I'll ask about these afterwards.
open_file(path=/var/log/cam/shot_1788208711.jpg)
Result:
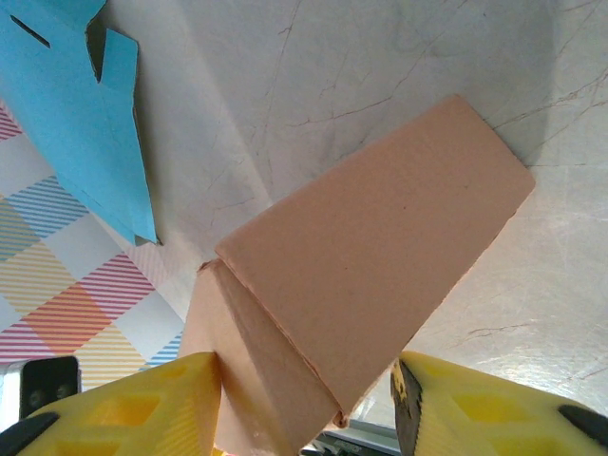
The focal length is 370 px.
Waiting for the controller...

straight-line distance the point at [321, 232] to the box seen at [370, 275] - 15 mm
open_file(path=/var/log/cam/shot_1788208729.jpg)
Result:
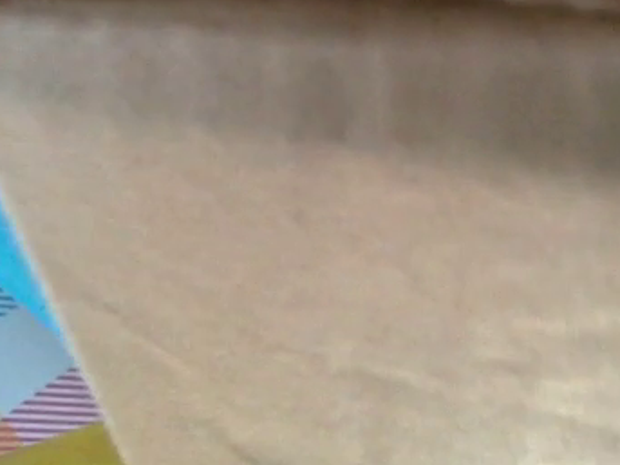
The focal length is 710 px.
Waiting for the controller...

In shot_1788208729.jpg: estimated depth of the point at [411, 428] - 55 mm
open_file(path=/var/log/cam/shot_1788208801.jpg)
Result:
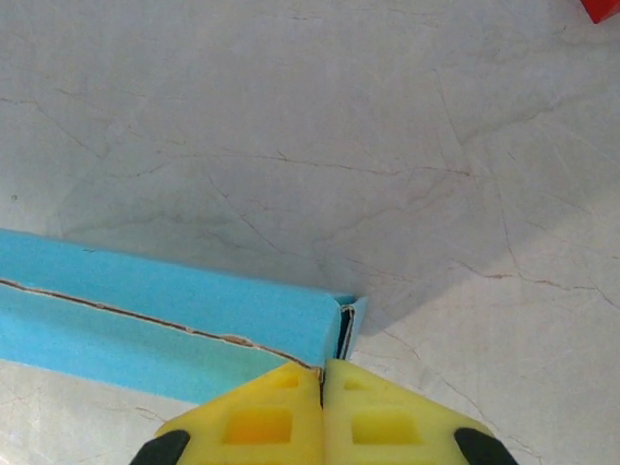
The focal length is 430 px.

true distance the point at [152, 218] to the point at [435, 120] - 167 mm
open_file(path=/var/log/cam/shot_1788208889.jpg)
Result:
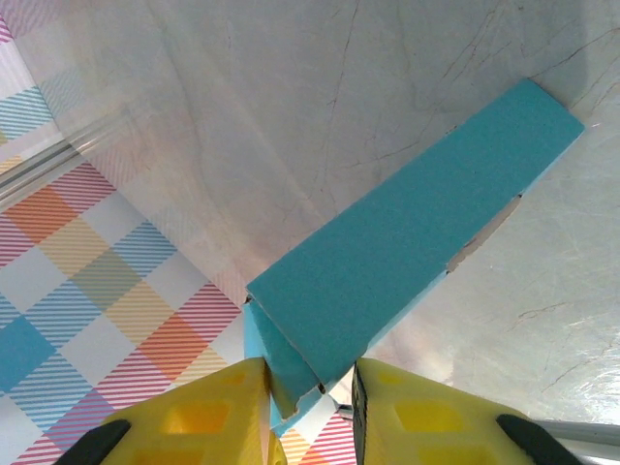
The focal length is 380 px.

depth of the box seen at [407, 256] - 95 mm
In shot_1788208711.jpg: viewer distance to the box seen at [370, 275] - 84 mm
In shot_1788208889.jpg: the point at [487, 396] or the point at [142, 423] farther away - The point at [487, 396]
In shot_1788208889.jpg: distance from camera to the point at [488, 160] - 114 mm
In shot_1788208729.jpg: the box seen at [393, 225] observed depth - 46 mm
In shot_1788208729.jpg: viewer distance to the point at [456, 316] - 48 mm
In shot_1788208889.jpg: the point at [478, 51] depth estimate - 143 mm
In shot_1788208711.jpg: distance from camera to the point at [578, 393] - 163 mm
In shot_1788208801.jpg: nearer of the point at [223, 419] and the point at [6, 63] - The point at [223, 419]
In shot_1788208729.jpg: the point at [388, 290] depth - 49 mm
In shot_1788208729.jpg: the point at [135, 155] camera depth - 48 mm
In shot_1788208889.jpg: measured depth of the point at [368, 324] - 87 mm
